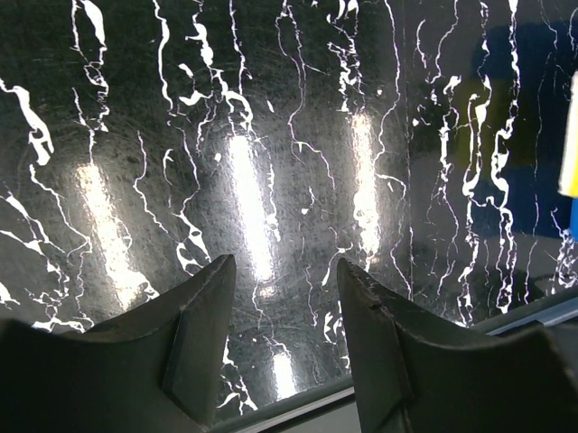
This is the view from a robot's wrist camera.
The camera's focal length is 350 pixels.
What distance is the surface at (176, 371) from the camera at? 7.3 cm.
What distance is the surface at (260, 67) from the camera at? 27.6 cm.
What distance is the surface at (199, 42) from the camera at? 25.8 cm.
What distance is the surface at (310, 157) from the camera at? 30.8 cm.
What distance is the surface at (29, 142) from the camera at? 23.9 cm.
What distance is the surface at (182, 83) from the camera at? 26.1 cm.
